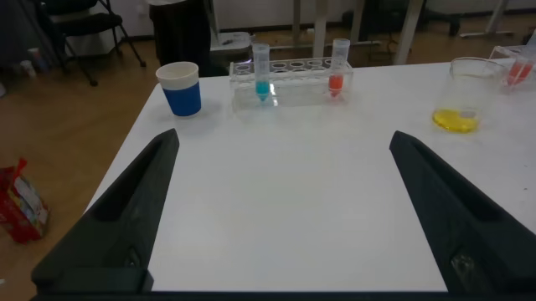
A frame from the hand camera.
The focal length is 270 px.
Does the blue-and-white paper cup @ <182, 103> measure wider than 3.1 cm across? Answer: yes
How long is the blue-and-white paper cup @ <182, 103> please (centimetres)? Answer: It's about 10.2 cm long.
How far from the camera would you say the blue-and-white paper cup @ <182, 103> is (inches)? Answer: About 20.1 in from the camera.
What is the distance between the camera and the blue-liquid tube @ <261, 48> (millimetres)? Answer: Close to 492 mm.
